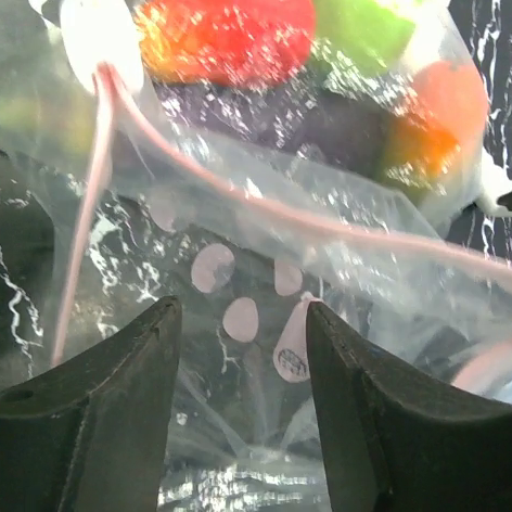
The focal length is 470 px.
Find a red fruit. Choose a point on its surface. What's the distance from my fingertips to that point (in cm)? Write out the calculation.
Where the fingertips would meet: pixel (241, 312), depth ≈ 14.9 cm
Red fruit: pixel (224, 37), depth ≈ 19.0 cm
Ahead = object depth - fingertip depth = 19.0 - 14.9 = 4.1 cm
Right of the fingertips ≈ -0.8 cm
Down from the fingertips ≈ -10.7 cm
Distance = sqrt(ahead^2 + right^2 + down^2) = sqrt(4.1^2 + (-0.8)^2 + (-10.7)^2) = 11.5 cm
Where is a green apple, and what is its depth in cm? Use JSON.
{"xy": [363, 24], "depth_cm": 21.2}
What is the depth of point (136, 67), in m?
0.200
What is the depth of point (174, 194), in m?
0.226
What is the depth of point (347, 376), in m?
0.089
